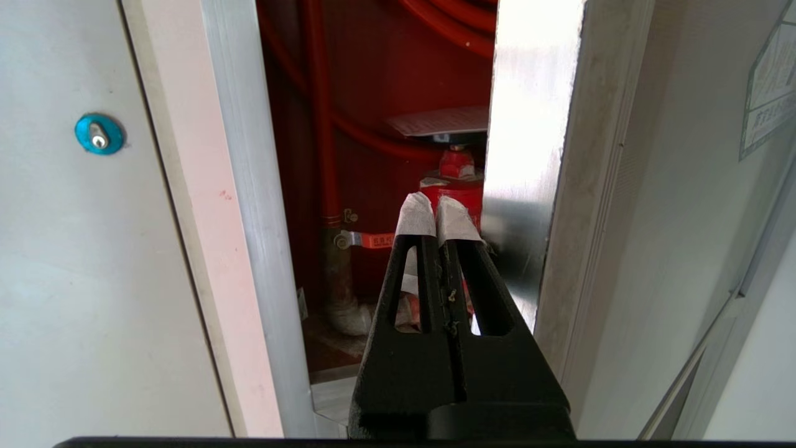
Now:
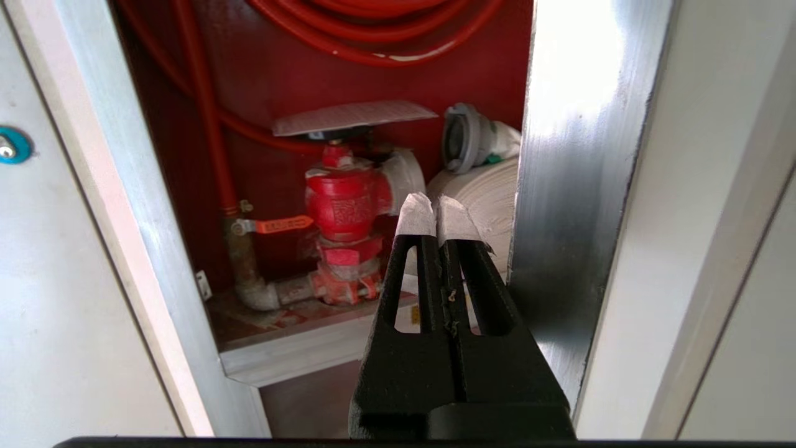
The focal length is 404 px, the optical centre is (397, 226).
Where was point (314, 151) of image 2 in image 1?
[422, 158]
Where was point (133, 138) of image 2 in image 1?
[255, 127]
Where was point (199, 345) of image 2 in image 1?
[290, 373]
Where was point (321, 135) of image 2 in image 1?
[447, 139]
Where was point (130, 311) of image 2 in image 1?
[201, 321]
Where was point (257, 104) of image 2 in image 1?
[367, 101]
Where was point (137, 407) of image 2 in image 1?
[197, 425]
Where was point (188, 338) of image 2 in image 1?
[279, 365]
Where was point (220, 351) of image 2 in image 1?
[312, 382]
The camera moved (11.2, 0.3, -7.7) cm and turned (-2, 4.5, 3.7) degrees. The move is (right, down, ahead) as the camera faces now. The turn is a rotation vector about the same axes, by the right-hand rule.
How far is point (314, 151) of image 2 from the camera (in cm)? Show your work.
Match in image 1: (422, 158)
Lens distortion: small
With the camera's turn undone = (422, 158) rotated by (2, -4.5, -3.7) degrees = (385, 143)
Shift in x = 385 - 314 = 71 px
Pixels from centre = 385 - 397 = -12 px
Depth = (focal length * move right - pixels from centre * move ahead) / shift = (404 * 11.2 - (-12) * (-7.7)) / 71 = (4524.8 - 92.4) / 71 = 4432.4 / 71 = 62.4 cm
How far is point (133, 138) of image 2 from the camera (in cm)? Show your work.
Match in image 1: (255, 127)
Lens distortion: small
With the camera's turn undone = (255, 127) rotated by (2, -4.5, -3.7) degrees = (210, 119)
Shift in x = 210 - 133 = 77 px
Pixels from centre = 210 - 397 = -187 px
Depth = (focal length * move right - pixels from centre * move ahead) / shift = (404 * 11.2 - (-187) * (-7.7)) / 77 = (4524.8 - 1439.9) / 77 = 3084.9 / 77 = 40.1 cm
